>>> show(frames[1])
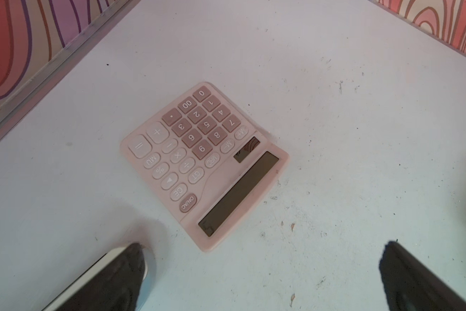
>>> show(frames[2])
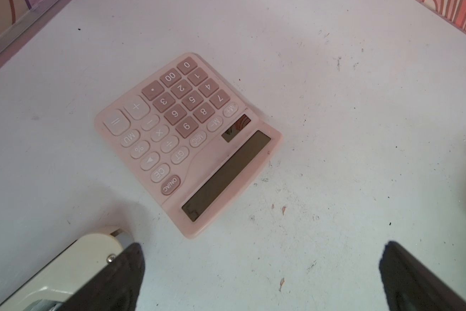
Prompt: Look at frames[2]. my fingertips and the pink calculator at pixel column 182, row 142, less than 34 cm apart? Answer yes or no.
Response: Yes

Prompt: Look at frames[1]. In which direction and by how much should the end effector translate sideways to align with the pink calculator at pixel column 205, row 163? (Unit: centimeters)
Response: Close to 5.4 cm left.

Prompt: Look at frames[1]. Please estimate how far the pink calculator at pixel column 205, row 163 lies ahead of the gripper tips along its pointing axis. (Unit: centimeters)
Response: About 14.2 cm.

